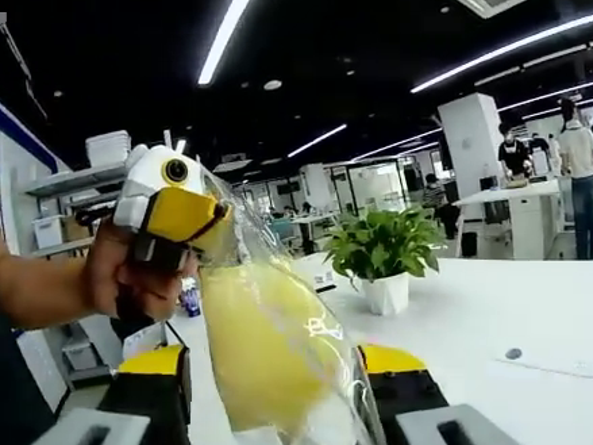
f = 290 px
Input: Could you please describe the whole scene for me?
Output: This is a bright open-plan office with a dark ceiling and long strip lights, seen from above a white table. A hand on the left holds a white, yellow and black device near a clear plastic bag with something yellow in it, and a leafy plant in a white pot stands on the table. Shelves are on the left, and a few people are in the background on the right.
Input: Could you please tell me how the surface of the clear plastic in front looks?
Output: Shiny and wrinkled
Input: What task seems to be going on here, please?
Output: Handling a clear plastic bag
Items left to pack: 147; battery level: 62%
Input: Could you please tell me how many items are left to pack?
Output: There are 147 items left to pack.
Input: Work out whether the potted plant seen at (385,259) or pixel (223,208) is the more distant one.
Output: the potted plant seen at (385,259)
